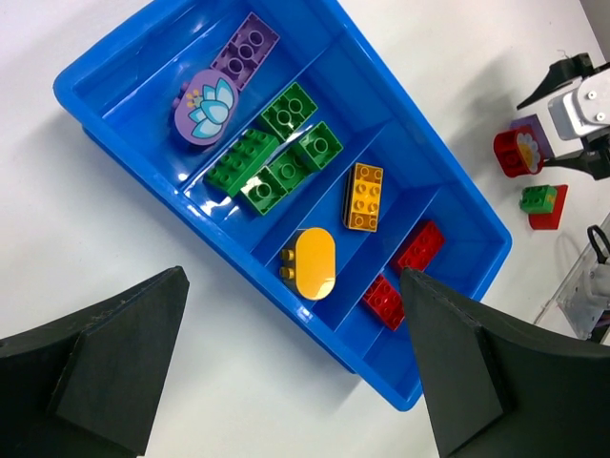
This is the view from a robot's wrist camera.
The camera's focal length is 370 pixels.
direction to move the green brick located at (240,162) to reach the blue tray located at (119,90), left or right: left
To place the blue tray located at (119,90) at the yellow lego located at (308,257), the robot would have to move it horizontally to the right in the image.
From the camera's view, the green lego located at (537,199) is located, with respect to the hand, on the right.
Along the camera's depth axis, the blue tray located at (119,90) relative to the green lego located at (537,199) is closer.
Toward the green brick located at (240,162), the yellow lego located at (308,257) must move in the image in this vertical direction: up.
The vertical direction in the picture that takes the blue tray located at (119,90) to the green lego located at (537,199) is down.
